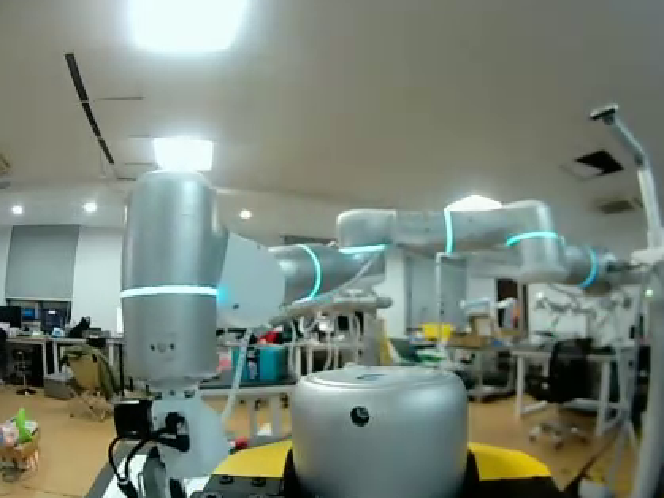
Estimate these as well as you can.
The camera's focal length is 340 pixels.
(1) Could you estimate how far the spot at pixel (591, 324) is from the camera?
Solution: 98.5 in
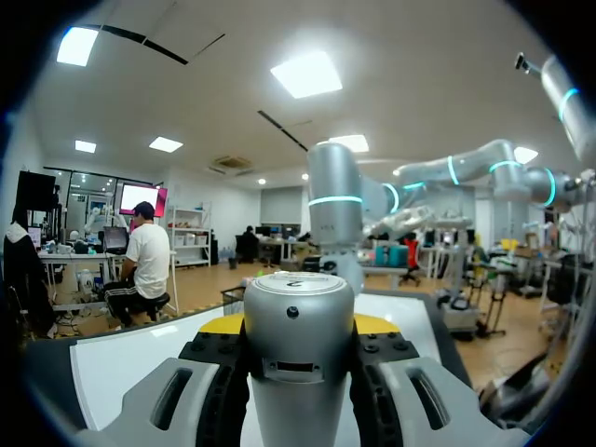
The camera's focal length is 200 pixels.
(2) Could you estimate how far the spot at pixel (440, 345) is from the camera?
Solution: 12.1 in
